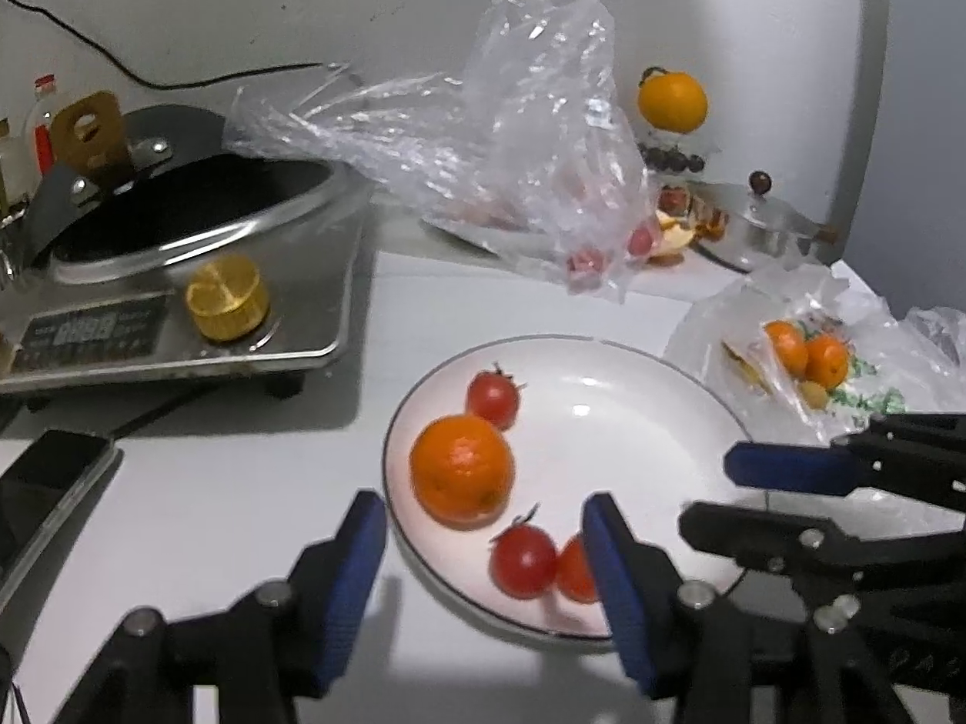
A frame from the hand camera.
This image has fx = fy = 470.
Wider than 0.02 metres? I mean the orange at 459,457.
A) Yes
B) No
A

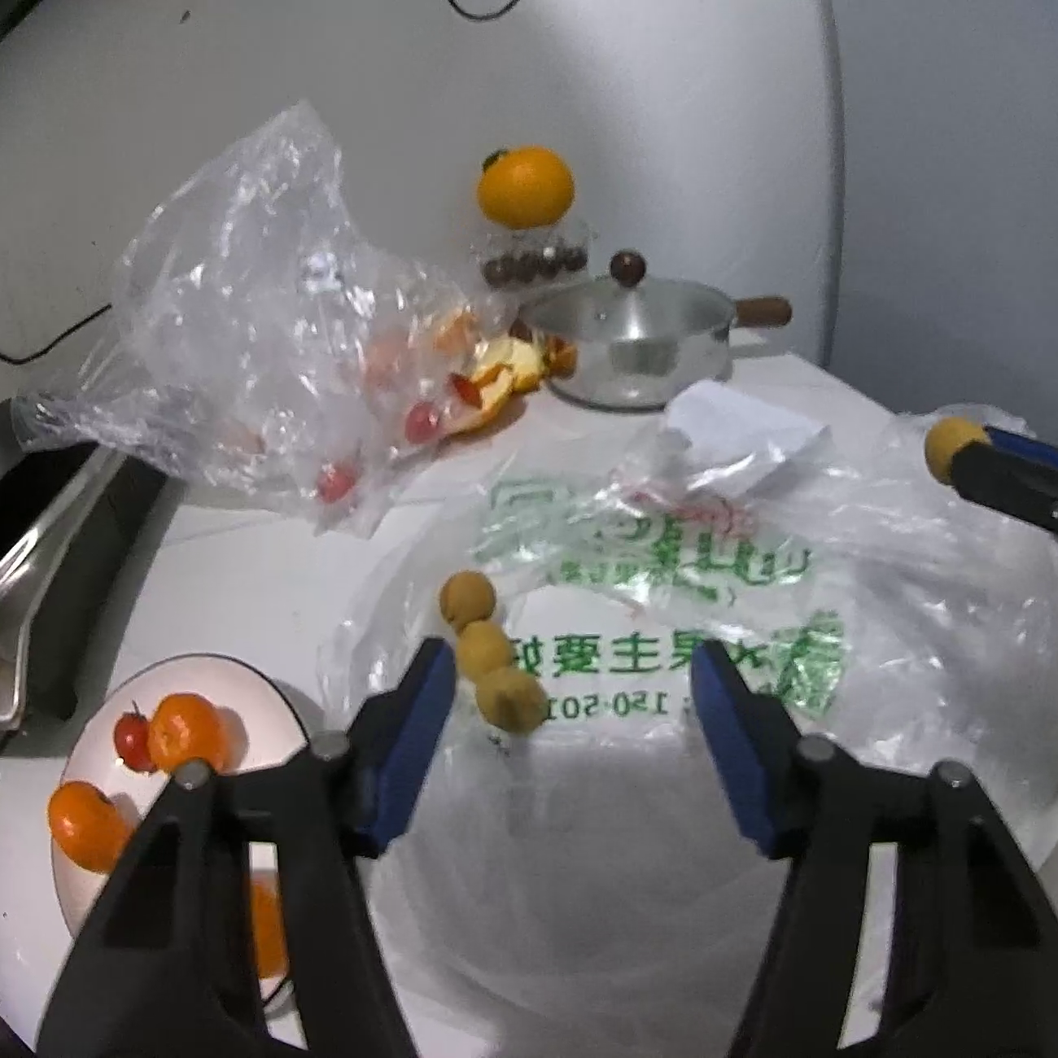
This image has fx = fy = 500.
Wider than 0.01 metres? I mean the small yellow-green fruit at 512,699.
A) Yes
B) No
A

